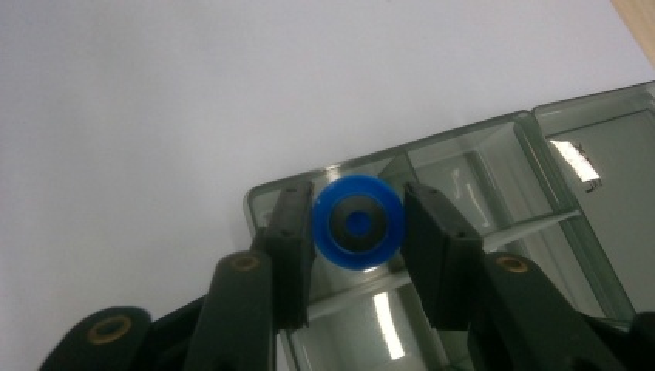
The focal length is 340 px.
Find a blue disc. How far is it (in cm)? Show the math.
Location: (356, 187)
Endpoints: (358, 175), (358, 269)
Size in the image = 269 - 175 = 94 px
True size: about 2.5 cm
Distance from the camera = focal length * true size / size in the image = 340 * 2.5 / 94 = 9.0 cm
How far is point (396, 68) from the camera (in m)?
0.196
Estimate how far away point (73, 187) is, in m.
0.152
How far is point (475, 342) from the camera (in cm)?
6.8
